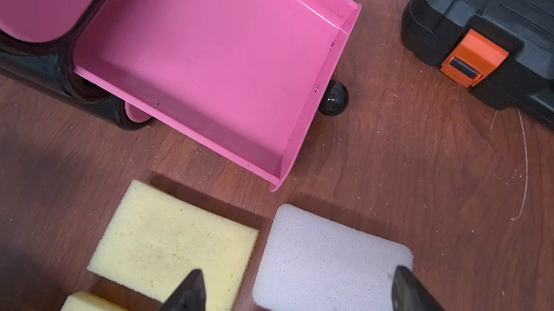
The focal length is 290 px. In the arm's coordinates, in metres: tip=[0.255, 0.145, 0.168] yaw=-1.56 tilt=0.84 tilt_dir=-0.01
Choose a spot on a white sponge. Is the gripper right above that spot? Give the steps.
White sponge: pixel (331, 270)
Where the gripper would land: (297, 262)
Error right in the image ≈ 0.027 m
Error up in the image ≈ -0.005 m
Image right, in the arm's axes = (cos(yaw), sin(yaw)) = (cos(-1.56), sin(-1.56)) = (0.011, -1.000)
Image up, in the arm's axes = (-sin(yaw), cos(yaw)) = (1.000, 0.011)
Move = error right × image right + error up × image up = 0.027 × (0.011, -1.000) + (-0.005) × (1.000, 0.011) = (-0.005, -0.027) m
Target = tip + move = (0.255, 0.145) + (-0.005, -0.027) = (0.250, 0.118) m
Distance to move = √((-0.005)² + (-0.027)²) = 0.027 m
Lined up (within 0.02 m)? 0.027 ≥ 0.02, so no
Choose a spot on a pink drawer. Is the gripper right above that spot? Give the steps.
Pink drawer: pixel (207, 39)
Where the gripper would land: (297, 262)
Error right in the image ≈ -0.077 m
Error up in the image ≈ 0.160 m
Image right, in the arm's axes = (cos(yaw), sin(yaw)) = (cos(-1.56), sin(-1.56)) = (0.011, -1.000)
Image up, in the arm's axes = (-sin(yaw), cos(yaw)) = (1.000, 0.011)
Move = error right × image right + error up × image up = -0.077 × (0.011, -1.000) + 0.160 × (1.000, 0.011) = (0.159, 0.079) m
Target = tip + move = (0.255, 0.145) + (0.159, 0.079) = (0.414, 0.224) m
Distance to move = √(0.159² + 0.079²) = 0.178 m
Lined up (within 0.02 m)? 0.178 ≥ 0.02, so no
